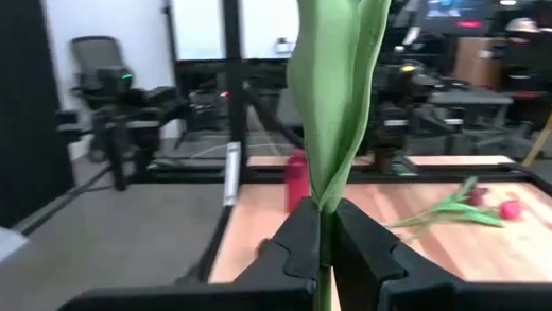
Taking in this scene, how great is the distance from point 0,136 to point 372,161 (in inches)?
88.20

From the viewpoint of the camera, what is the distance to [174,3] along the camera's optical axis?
127.83 inches

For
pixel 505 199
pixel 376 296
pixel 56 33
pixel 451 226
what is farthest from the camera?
pixel 56 33

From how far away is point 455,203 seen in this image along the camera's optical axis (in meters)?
0.710

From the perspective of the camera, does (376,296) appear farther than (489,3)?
No

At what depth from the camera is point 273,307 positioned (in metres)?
0.035

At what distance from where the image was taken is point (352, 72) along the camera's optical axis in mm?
99

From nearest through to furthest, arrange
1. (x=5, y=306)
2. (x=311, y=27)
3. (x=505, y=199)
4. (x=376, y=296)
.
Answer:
(x=376, y=296)
(x=311, y=27)
(x=505, y=199)
(x=5, y=306)

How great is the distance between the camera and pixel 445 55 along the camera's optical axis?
4.890 feet

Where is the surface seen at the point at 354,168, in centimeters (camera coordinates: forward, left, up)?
(90.5, -20.9, -3.4)

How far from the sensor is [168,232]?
7.356 feet

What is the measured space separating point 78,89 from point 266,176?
9.906 feet

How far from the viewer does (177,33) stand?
3335 mm

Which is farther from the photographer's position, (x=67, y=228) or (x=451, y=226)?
(x=67, y=228)

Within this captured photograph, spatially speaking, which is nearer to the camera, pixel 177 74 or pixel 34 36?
pixel 34 36

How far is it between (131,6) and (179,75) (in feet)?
2.409

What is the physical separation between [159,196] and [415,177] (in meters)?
2.263

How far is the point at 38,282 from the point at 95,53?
86.27 inches

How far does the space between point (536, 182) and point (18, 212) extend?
8.966ft

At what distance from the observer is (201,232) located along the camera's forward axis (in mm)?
2227

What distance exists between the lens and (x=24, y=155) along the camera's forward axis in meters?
2.291

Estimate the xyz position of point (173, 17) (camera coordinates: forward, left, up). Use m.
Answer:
(3.287, 0.954, 1.295)

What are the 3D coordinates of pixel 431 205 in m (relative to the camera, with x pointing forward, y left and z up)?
(0.735, -0.343, -0.110)
